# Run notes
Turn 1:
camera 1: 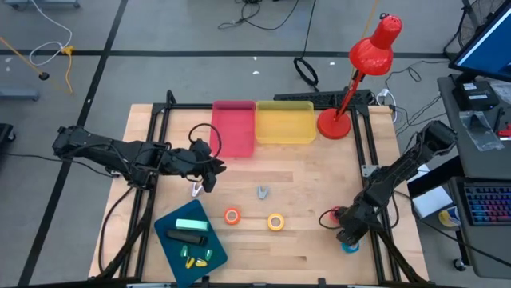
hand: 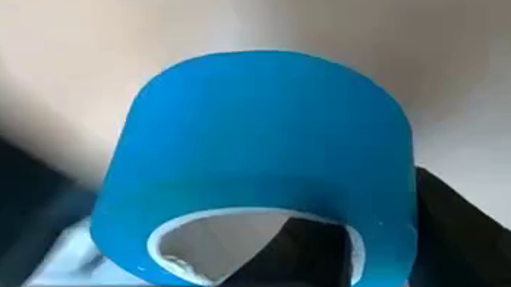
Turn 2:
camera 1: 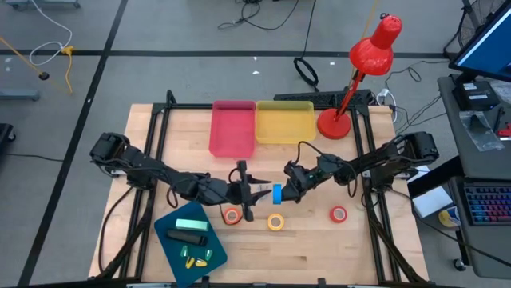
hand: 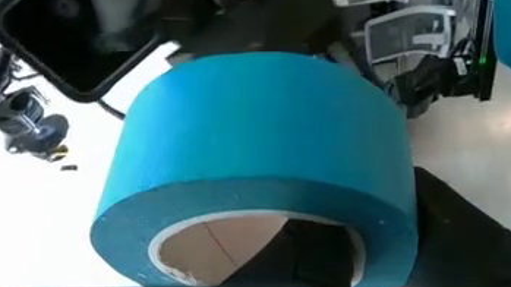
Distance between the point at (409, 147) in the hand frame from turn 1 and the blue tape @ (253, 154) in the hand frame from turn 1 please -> Just about 1.2in.
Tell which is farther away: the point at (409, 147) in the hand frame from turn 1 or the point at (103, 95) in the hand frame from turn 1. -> The point at (103, 95) in the hand frame from turn 1 is deeper.
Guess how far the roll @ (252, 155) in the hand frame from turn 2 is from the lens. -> I'd estimate 3.0in.
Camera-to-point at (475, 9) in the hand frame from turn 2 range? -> Around 26.5in.
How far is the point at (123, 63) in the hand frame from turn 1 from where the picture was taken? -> Roughly 6.1in.
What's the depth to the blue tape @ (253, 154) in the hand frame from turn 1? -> Roughly 3.0in from the viewpoint.
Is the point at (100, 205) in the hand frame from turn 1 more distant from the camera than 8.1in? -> nope
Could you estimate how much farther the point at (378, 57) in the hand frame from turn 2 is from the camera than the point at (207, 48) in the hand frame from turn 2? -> 124.8in farther.
